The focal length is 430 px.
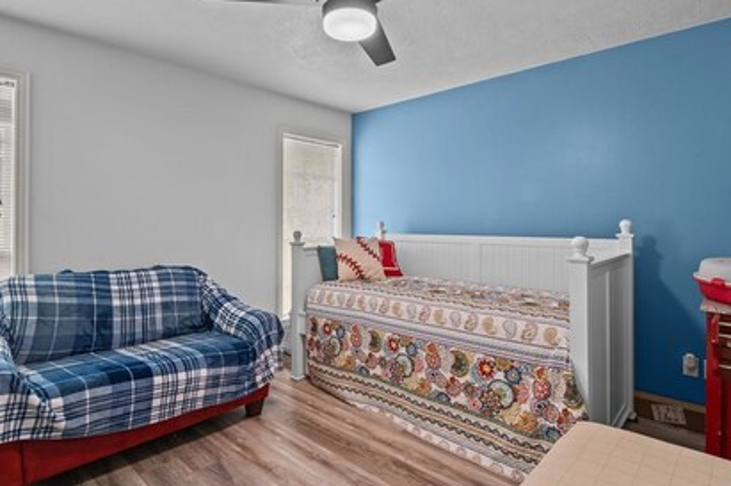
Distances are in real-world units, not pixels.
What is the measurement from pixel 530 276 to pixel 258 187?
7.70 feet

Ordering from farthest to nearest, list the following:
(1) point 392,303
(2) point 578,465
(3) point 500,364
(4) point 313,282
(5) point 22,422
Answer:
(4) point 313,282
(1) point 392,303
(3) point 500,364
(5) point 22,422
(2) point 578,465

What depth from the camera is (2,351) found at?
1903 mm

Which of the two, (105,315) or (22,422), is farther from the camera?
(105,315)

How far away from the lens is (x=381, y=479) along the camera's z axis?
211 cm

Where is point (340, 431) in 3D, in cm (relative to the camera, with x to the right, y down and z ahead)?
(-15, 108, 256)

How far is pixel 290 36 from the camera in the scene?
2699 mm

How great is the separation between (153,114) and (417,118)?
7.50 feet

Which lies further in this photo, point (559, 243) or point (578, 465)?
point (559, 243)

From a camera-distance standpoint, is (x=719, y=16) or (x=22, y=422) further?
(x=719, y=16)

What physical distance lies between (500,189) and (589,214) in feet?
2.30

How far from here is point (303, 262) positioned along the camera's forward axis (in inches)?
132

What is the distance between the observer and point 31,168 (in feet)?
8.28

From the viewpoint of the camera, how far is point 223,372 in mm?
2438

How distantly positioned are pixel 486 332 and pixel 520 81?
2.10 metres

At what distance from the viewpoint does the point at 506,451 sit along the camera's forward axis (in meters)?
2.26

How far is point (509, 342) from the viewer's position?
2.31 m

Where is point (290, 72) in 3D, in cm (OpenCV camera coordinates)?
(-60, -135, 334)

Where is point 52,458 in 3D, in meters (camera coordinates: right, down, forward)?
(-1.39, 0.95, 1.91)

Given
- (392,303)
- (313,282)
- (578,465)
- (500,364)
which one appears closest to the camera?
(578,465)

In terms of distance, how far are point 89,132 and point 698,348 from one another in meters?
4.06

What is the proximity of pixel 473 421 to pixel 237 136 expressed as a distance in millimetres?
2760

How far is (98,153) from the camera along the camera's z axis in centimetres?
281
